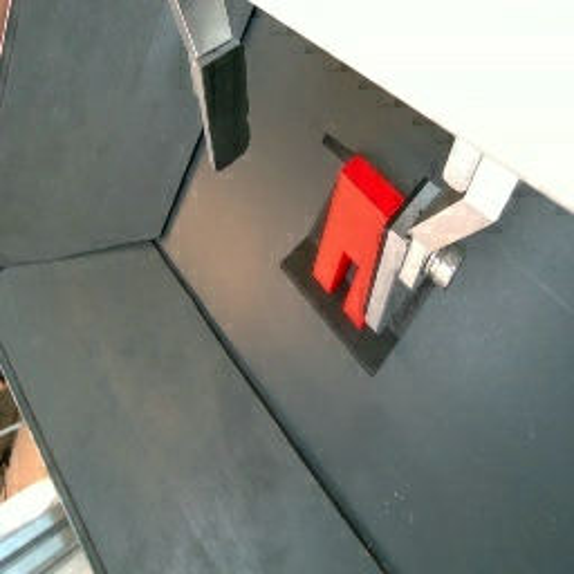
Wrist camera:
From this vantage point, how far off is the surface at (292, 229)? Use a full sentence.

The surface at (292, 229) appears at a camera distance of 38.2 centimeters.

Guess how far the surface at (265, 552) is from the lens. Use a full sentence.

Along the camera's viewing axis, the surface at (265, 552) is 35.0 centimeters out.

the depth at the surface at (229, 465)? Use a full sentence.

Along the camera's viewing axis, the surface at (229, 465) is 37.8 centimeters out.

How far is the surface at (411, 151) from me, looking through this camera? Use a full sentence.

From where the picture was taken, the surface at (411, 151) is about 31.9 centimeters away.

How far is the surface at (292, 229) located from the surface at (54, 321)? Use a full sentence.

The surface at (292, 229) and the surface at (54, 321) are 30.9 centimeters apart.

